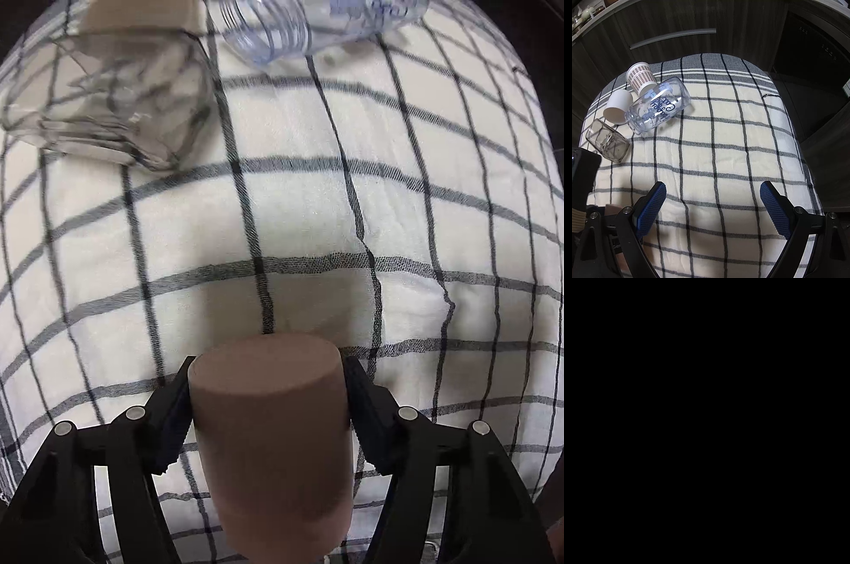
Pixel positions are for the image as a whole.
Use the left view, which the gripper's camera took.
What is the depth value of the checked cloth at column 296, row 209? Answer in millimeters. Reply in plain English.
In camera coordinates, the checked cloth at column 296, row 209 has a depth of 114 millimeters.
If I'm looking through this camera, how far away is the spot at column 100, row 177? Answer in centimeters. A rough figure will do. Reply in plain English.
Along the camera's viewing axis, the spot at column 100, row 177 is 10 centimeters out.
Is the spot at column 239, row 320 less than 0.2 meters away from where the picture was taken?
Yes
